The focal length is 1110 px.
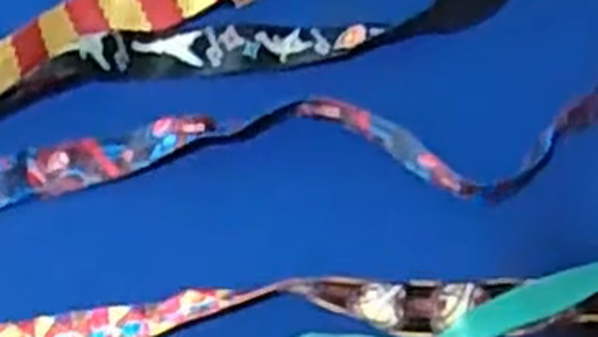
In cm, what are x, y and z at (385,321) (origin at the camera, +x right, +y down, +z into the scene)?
(2.9, 5.2, 37.9)

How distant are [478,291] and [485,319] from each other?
1.2 centimetres

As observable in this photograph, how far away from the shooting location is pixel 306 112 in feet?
1.342

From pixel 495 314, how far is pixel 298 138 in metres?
0.095

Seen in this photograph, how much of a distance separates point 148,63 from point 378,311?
12.8 centimetres

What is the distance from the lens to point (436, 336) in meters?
0.378

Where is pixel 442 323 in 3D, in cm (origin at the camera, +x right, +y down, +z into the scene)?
(4.9, 5.3, 38.6)

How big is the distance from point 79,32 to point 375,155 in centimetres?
12.0

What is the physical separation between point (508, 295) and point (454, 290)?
1.8cm

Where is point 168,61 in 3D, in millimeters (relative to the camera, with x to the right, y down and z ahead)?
(-50, -41, 421)

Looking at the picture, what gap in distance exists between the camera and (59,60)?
0.406 m

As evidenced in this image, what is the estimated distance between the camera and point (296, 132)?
414mm

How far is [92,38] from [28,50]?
24 millimetres

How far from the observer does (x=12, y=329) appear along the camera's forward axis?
1.195ft

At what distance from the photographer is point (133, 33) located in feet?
1.366

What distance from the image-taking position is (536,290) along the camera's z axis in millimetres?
389

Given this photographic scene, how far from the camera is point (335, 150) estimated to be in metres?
0.416

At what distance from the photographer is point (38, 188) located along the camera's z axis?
38.8 centimetres
